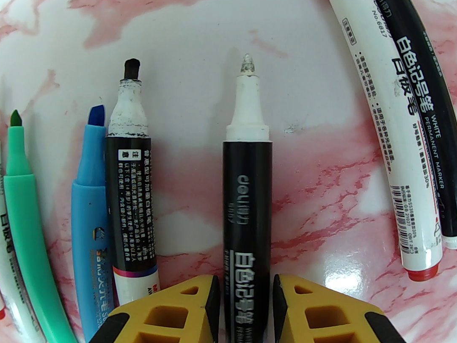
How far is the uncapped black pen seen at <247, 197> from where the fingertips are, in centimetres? I'd put it at 3 cm.
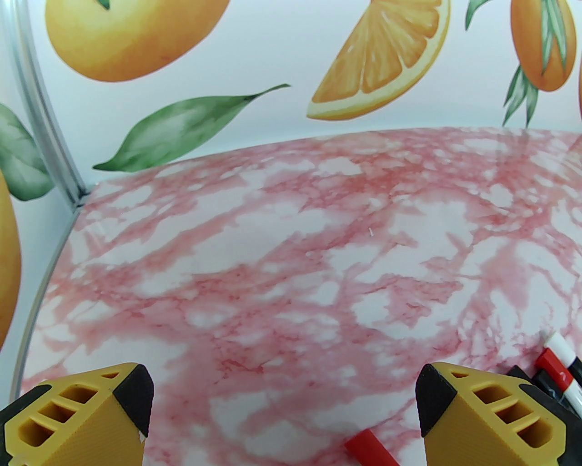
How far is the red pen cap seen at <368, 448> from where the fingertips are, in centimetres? I'd put it at 9 cm.
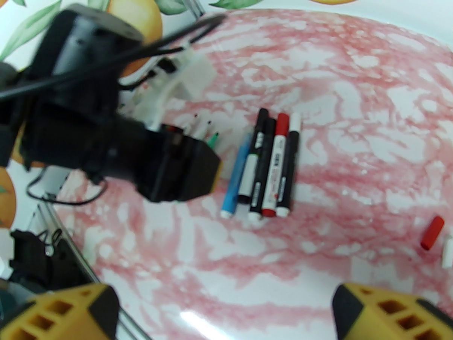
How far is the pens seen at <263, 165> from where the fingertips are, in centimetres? I'd put it at 23 cm.
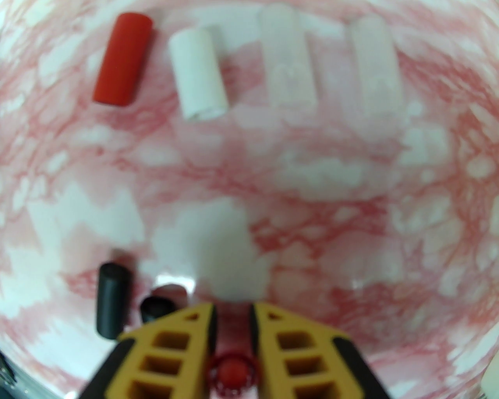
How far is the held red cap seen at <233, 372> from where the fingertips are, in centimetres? I'd put it at 3 cm.
